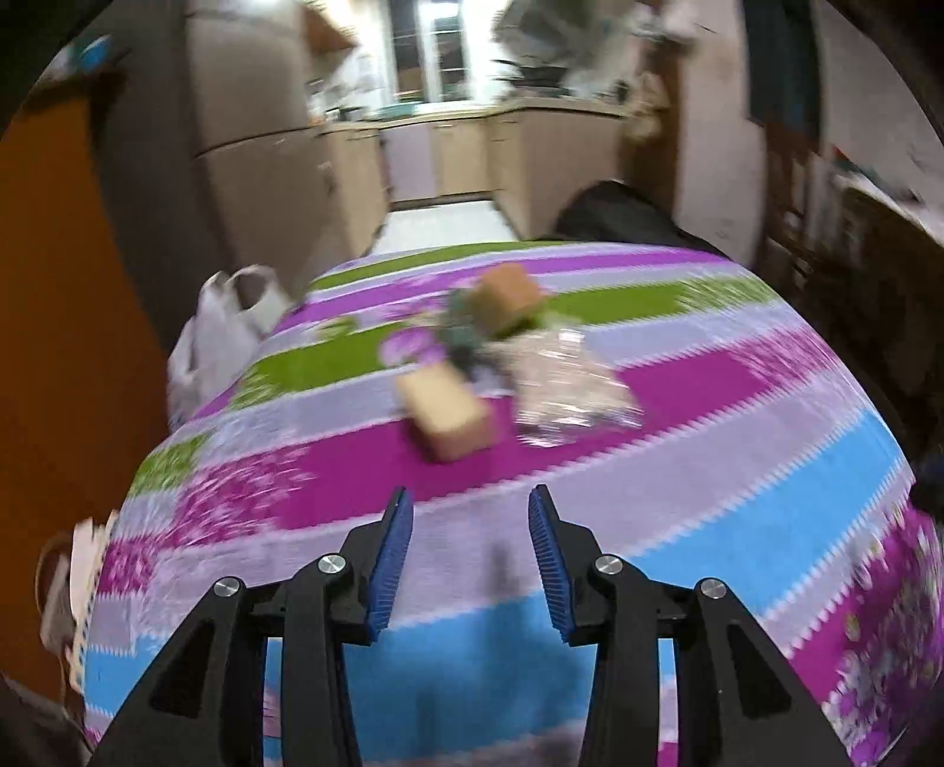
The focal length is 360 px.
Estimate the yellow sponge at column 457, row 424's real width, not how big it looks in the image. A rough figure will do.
approx. 3 centimetres
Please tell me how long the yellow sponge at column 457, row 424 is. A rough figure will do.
approx. 6 centimetres
